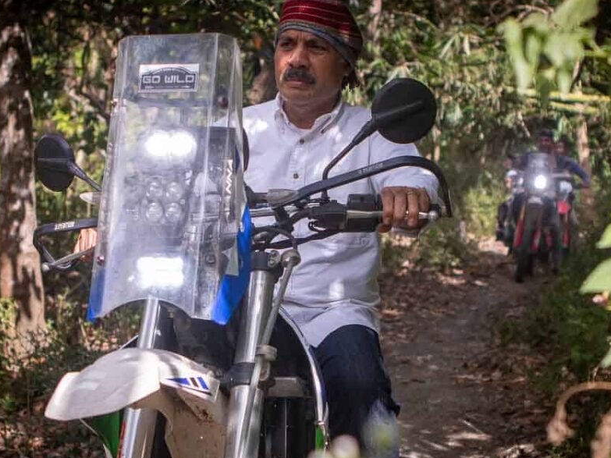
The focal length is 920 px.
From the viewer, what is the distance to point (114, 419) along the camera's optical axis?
2.37 meters

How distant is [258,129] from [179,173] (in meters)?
1.46

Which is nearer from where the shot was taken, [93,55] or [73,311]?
[73,311]

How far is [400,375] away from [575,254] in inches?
150

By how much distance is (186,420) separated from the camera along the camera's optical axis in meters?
2.16

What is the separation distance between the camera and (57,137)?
276 cm

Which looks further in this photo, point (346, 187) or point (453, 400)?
point (453, 400)

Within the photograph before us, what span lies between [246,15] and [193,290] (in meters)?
5.06

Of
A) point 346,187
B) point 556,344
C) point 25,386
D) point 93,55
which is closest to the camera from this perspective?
point 346,187

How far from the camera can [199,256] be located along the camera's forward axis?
2.15m

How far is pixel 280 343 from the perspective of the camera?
8.48 feet

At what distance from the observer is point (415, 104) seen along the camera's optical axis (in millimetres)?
2434

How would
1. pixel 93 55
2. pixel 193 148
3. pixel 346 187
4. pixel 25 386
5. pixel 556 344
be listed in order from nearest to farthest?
pixel 193 148 < pixel 346 187 < pixel 25 386 < pixel 556 344 < pixel 93 55

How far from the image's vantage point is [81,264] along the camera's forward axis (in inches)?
359

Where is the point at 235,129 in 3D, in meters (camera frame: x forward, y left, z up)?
(2.34, 0.18, 0.25)

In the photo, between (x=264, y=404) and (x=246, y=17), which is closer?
(x=264, y=404)

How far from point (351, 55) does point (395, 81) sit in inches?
43.5

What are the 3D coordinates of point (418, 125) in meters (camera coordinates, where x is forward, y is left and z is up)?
(2.46, -0.30, 0.28)

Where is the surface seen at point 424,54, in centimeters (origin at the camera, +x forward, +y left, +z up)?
(955, -124, 181)

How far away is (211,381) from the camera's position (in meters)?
2.07

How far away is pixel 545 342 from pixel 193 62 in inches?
250

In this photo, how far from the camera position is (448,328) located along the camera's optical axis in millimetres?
9507

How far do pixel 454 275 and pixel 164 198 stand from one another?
1059 cm
